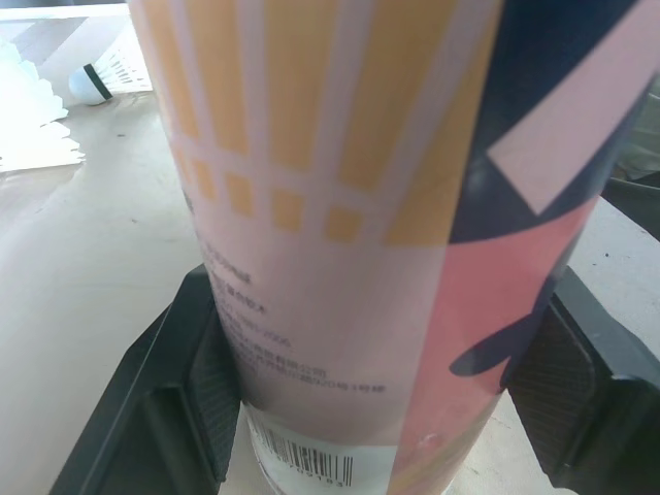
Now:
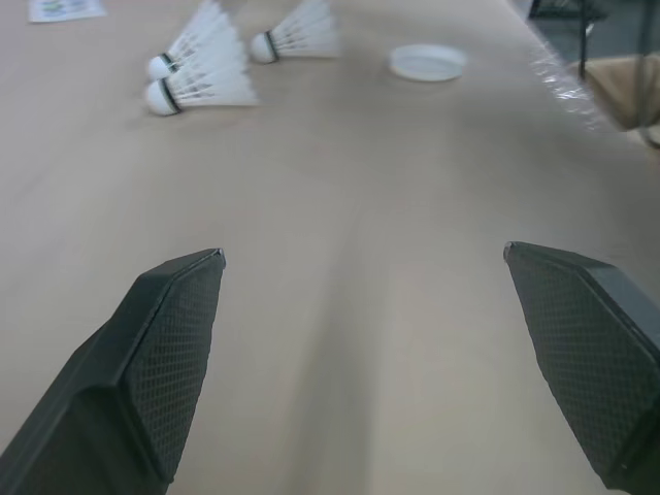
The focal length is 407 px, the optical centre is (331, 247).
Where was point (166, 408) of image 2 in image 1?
on the gripper
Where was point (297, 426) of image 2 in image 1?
out of view
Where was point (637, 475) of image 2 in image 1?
on the gripper
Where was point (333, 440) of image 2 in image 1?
out of view
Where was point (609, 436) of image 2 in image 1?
on the gripper
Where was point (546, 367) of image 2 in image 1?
on the gripper
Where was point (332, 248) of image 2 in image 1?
hidden
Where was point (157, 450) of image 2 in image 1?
on the gripper
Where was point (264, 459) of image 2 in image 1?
out of view
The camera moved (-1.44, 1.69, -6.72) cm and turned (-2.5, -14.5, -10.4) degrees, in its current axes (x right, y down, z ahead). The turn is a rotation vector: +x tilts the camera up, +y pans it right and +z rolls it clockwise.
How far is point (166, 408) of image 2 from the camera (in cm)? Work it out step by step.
Match in image 1: it moves with the camera, so can't triangulate
Depth by eye ≈ 6.6 cm
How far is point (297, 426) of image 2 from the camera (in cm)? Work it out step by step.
Match in image 1: out of view, so can't triangulate
Depth by eye ≈ 13.2 cm
